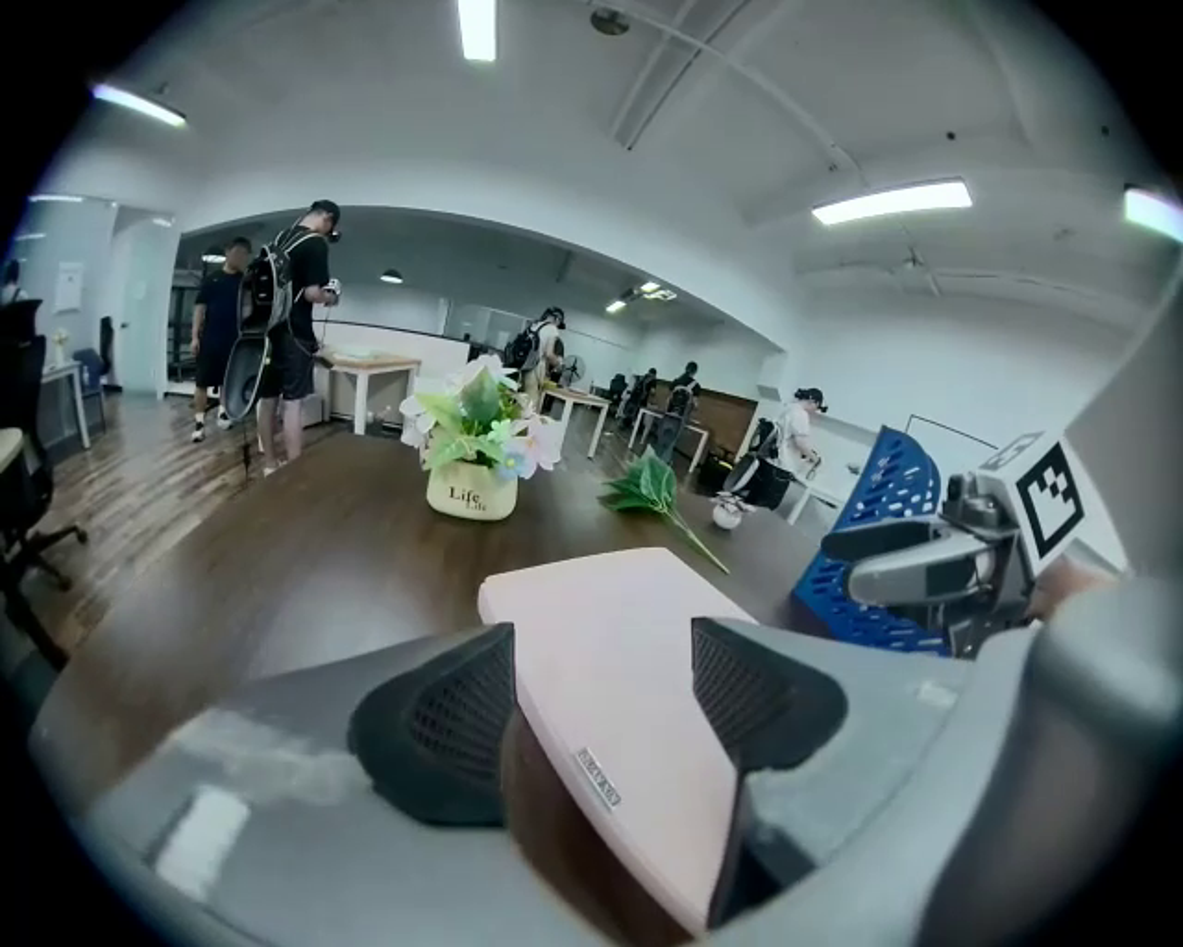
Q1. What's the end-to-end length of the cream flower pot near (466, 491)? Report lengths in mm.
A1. Best guess, 119 mm.

